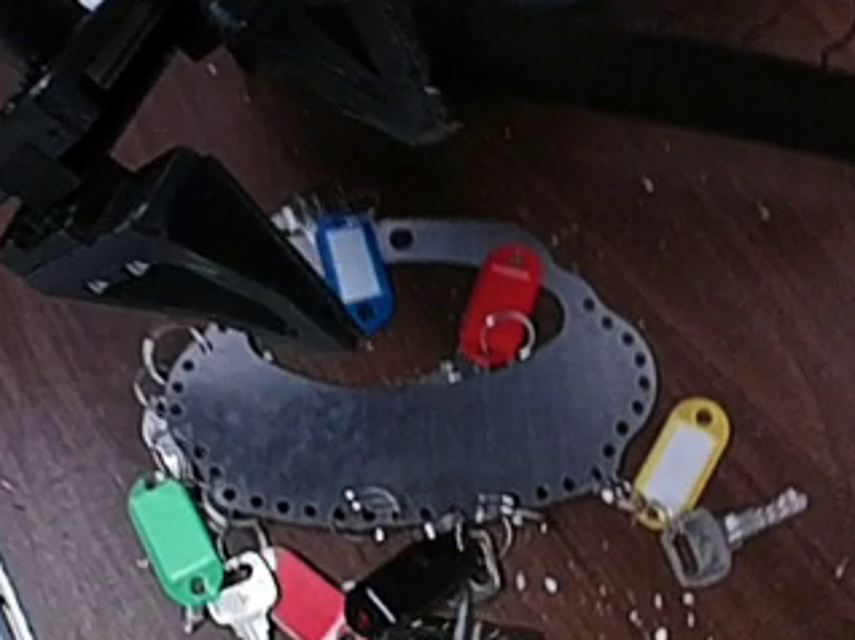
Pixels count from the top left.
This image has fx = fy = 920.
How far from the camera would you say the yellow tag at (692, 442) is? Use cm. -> 30.0
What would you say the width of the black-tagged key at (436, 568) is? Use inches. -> 0.8
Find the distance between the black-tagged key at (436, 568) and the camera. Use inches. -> 11.1
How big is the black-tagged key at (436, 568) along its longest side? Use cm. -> 4.8
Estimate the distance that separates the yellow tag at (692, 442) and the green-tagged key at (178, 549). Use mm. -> 177
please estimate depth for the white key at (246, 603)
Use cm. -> 28.1
